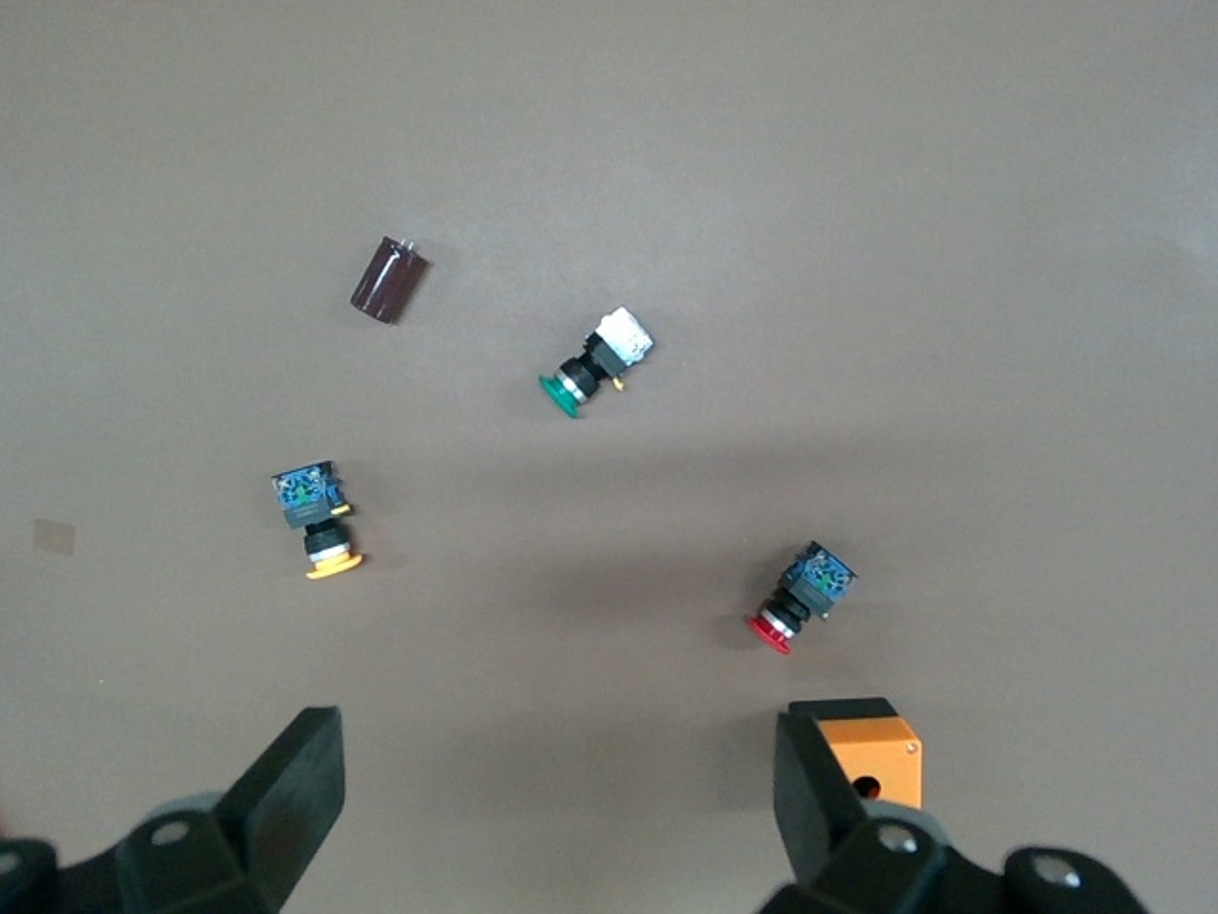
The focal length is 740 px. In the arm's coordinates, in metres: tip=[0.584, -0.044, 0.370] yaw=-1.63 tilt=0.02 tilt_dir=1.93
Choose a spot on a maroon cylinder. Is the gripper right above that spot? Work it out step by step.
Maroon cylinder: pixel (394, 271)
Going straight down, the gripper lands at: (601, 480)
Offset right in the picture ~ -0.134 m
Offset up in the picture ~ 0.146 m
Picture right, in the arm's axes = (cos(yaw), sin(yaw)) = (cos(-1.63), sin(-1.63)) = (-0.059, -0.998)
Picture up, in the arm's axes = (-sin(yaw), cos(yaw)) = (0.998, -0.059)
Move = offset right * picture right + offset up * picture up = -0.134 * (-0.059, -0.998) + 0.146 * (0.998, -0.059) = (0.154, 0.125) m
Goal = tip + move = (0.584, -0.044) + (0.154, 0.125) = (0.738, 0.081) m
Distance to move = sqrt(0.154**2 + 0.125**2) = 0.198 m
Lined up (within 0.02 m)? 0.198 >= 0.02, so no
